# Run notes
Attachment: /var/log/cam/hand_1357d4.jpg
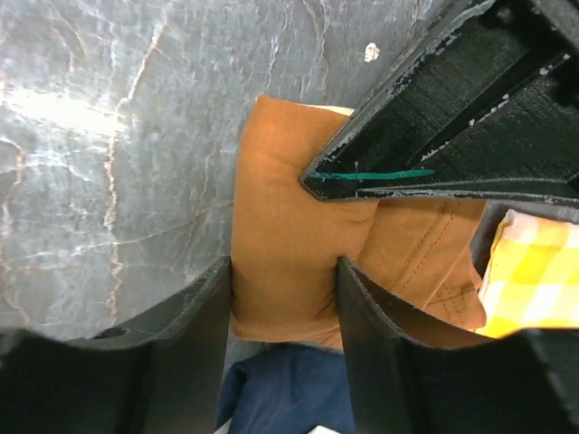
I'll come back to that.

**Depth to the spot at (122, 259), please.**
approx. 144mm

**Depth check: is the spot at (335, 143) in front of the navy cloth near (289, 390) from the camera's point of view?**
yes

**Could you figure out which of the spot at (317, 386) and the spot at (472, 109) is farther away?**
the spot at (317, 386)

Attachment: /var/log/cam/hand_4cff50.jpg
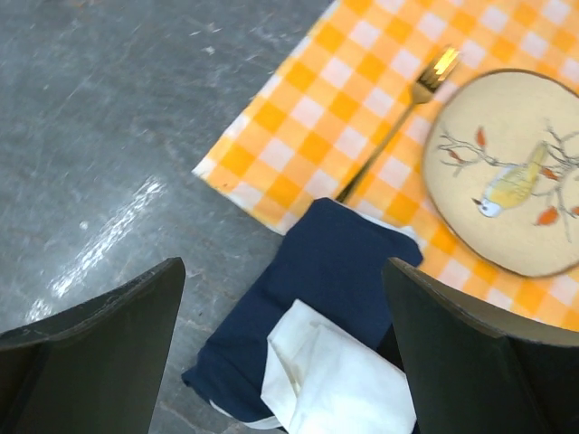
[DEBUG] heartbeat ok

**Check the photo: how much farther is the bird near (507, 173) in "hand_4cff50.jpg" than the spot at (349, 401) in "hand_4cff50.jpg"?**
approx. 82mm

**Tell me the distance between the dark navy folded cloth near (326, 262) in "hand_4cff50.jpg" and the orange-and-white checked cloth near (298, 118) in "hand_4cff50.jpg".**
approx. 140mm

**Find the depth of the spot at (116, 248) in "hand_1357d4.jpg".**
approx. 142mm

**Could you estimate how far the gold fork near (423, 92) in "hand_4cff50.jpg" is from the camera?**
approx. 352mm

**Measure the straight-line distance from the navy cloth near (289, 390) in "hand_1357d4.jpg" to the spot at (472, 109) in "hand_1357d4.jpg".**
approx. 153mm

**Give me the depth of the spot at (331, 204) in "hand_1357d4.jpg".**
approx. 127mm

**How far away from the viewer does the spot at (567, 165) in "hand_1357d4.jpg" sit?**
approx. 94mm

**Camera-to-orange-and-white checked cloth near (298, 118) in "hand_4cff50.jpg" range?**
approx. 336mm

